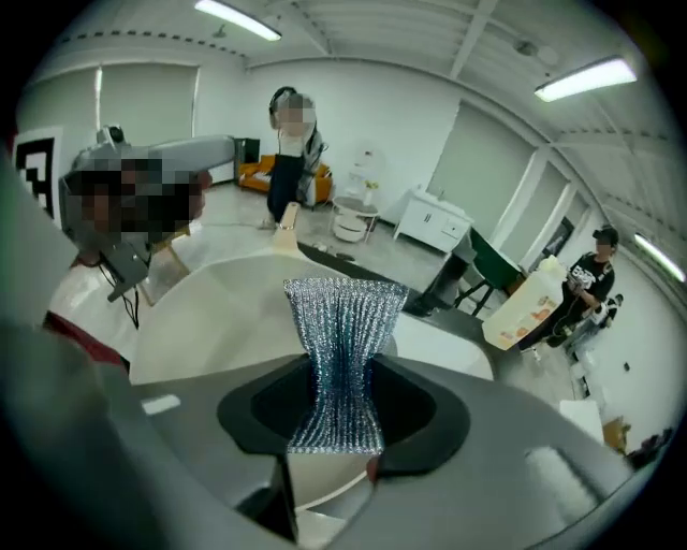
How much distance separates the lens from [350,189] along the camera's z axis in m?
2.456

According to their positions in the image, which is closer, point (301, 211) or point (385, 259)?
point (385, 259)

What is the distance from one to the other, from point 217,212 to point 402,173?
2.949 m

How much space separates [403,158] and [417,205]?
82.6 centimetres

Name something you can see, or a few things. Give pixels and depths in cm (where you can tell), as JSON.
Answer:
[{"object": "beige bottle", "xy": [531, 306]}, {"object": "scrubber", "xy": [341, 355], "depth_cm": 8.8}]

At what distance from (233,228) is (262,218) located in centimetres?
44.5

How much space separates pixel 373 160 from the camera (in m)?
2.217

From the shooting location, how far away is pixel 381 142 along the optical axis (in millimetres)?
2028

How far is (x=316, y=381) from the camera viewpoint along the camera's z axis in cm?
8.7

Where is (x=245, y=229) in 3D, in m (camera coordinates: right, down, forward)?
(-1.270, -0.583, 1.866)

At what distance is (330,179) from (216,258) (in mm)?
2173

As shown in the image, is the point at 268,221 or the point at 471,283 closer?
the point at 471,283

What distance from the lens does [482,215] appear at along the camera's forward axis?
2173mm

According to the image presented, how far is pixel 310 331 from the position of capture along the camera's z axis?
0.088 m

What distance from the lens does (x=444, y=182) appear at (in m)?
2.101

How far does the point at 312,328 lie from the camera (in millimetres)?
88

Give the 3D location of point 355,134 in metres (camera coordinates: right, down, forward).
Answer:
(0.195, -2.176, 2.053)

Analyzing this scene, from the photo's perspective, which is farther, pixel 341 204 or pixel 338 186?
pixel 338 186
